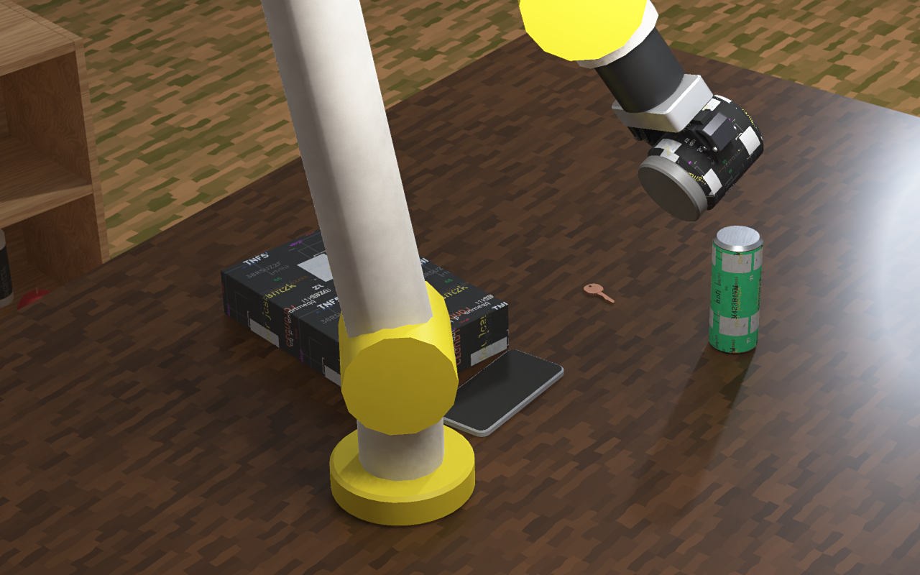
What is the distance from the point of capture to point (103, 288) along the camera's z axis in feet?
8.044

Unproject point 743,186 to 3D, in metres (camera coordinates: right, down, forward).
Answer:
(0.351, -0.125, 2.630)

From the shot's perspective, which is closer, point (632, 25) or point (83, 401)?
point (632, 25)

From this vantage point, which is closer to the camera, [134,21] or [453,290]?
[453,290]

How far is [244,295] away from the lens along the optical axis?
234.6 centimetres

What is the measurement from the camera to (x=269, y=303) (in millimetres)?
2309

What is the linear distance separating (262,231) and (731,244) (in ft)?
2.029

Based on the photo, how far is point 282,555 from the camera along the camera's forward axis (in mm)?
2007

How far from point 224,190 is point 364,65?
2.867 meters

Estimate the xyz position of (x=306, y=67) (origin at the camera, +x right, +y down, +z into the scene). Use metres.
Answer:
(-0.132, -0.189, 1.825)

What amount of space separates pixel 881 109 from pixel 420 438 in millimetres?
1051

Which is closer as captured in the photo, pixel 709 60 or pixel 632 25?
pixel 632 25

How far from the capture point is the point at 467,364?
228.1cm

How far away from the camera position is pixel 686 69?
2934 millimetres

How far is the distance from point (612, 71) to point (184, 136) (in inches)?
124.24

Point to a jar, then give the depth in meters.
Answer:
(694,169), 1.896 meters

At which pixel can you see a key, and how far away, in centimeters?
(596, 292), 241.1 centimeters

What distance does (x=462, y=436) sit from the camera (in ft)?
6.931

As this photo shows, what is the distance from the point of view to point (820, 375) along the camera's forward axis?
225.4 cm
